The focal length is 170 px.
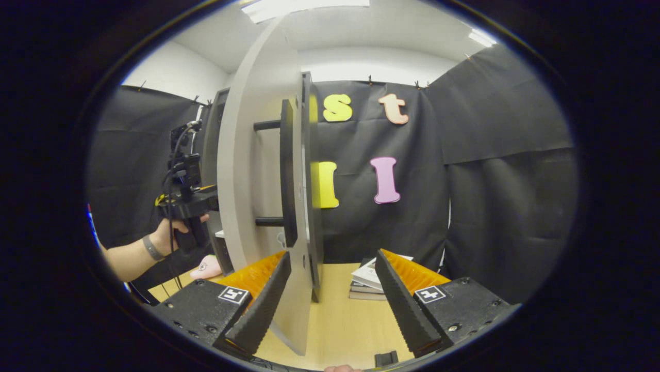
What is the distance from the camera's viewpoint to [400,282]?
0.078m

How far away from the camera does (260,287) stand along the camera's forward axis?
0.074 m

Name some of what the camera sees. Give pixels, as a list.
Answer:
- pink soft toy (203, 268)
- black cloth wall (495, 181)
- light wooden desk (335, 320)

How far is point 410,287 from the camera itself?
0.238ft

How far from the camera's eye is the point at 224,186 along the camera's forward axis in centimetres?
9.6

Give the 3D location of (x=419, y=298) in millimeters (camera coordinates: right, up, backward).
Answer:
(43, -60, -55)

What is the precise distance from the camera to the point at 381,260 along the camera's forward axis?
119 millimetres

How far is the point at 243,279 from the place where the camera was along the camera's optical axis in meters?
0.077

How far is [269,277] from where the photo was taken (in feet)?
0.289

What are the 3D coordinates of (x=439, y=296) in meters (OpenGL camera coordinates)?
(0.053, -0.059, -0.051)

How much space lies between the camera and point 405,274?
9.1 cm
